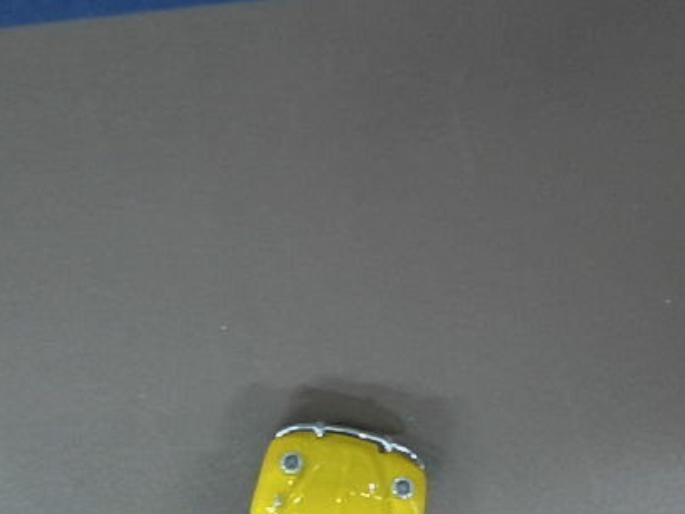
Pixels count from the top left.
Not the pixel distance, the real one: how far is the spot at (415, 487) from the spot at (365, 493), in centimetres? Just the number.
1.5
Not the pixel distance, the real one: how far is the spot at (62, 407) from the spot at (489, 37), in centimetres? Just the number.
15.7
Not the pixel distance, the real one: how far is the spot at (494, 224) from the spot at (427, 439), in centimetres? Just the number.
6.8
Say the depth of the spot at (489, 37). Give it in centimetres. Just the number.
18.7
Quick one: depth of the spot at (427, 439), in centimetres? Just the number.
22.7
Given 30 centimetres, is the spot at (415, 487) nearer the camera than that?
Yes.
